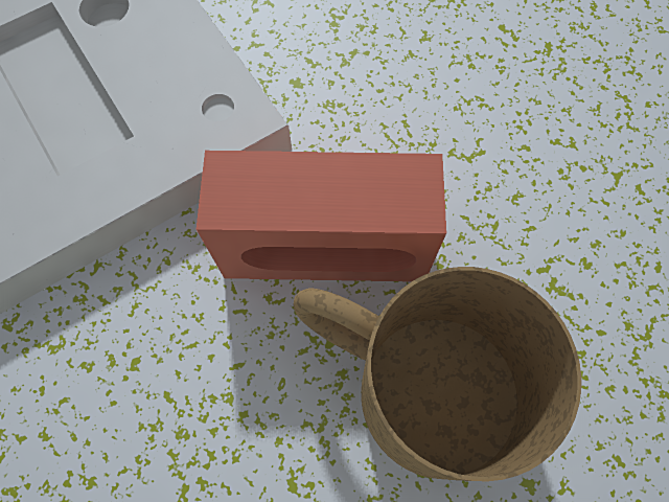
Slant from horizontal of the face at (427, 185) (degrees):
0
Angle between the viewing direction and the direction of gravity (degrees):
21
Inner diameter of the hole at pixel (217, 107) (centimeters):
1.7
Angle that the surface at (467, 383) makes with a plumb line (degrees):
90
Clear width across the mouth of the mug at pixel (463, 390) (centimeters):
7.2
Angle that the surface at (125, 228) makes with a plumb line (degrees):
0
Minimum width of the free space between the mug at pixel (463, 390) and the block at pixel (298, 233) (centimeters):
1.9
